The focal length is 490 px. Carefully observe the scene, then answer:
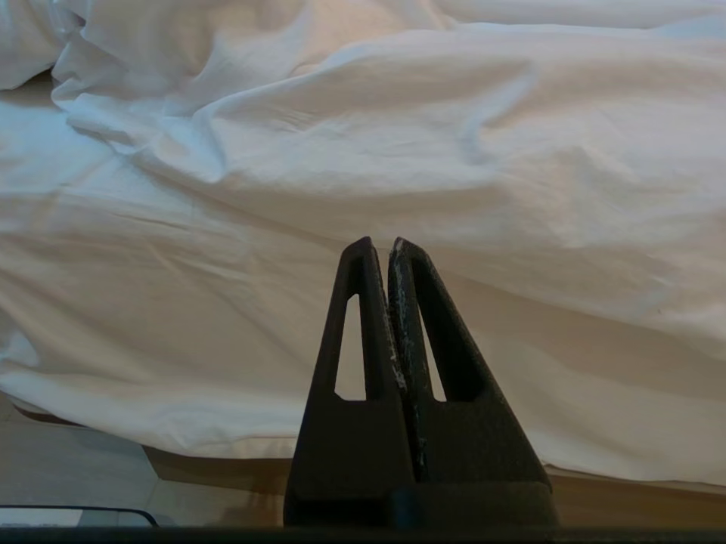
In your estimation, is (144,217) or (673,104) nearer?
(673,104)

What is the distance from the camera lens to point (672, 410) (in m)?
0.387

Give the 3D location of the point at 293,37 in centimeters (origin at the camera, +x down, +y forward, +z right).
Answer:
(-15.7, 32.3, -4.7)

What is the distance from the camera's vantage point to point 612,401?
0.391 metres

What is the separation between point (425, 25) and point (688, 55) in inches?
7.04

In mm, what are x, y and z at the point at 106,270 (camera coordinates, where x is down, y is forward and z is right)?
(-1, 403, -217)

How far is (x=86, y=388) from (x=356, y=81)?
40.0 centimetres

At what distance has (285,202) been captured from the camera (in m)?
0.318

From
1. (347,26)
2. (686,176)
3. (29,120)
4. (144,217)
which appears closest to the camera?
(686,176)

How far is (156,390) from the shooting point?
48.0 centimetres

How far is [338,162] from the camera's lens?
0.305 m

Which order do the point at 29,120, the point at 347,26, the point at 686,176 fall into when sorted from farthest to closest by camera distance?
the point at 29,120
the point at 347,26
the point at 686,176

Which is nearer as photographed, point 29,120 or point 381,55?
point 381,55

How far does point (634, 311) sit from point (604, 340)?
67mm

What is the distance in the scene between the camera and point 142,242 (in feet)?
1.256

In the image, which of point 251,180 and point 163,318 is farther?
point 163,318

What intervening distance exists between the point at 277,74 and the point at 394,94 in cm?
7.9

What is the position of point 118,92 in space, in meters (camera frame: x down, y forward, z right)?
(-0.149, 0.397, -0.204)

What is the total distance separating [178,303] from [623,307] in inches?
13.26

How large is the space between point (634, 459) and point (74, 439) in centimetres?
79.4

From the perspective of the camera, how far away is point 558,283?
0.989ft

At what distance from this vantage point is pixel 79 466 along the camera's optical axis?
2.430ft

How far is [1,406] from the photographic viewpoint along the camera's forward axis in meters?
0.815
